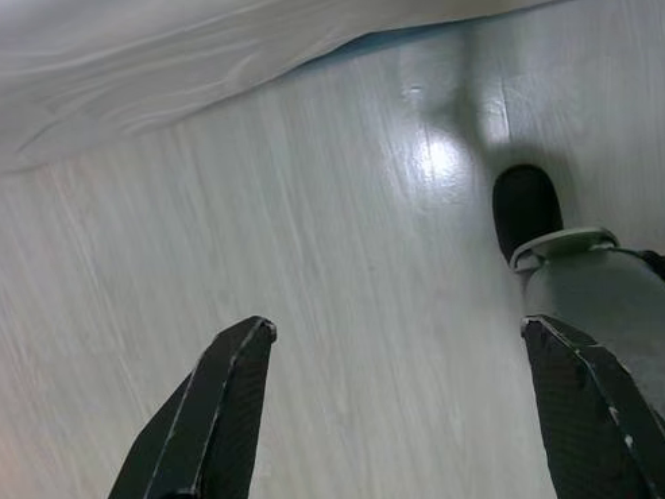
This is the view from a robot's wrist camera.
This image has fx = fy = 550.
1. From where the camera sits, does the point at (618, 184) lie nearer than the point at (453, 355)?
yes
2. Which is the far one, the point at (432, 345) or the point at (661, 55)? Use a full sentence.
Measured from the camera, the farther of the point at (432, 345) and the point at (661, 55) is the point at (432, 345).
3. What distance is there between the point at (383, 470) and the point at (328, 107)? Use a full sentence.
The actual distance between the point at (383, 470) and the point at (328, 107) is close to 48.1cm.
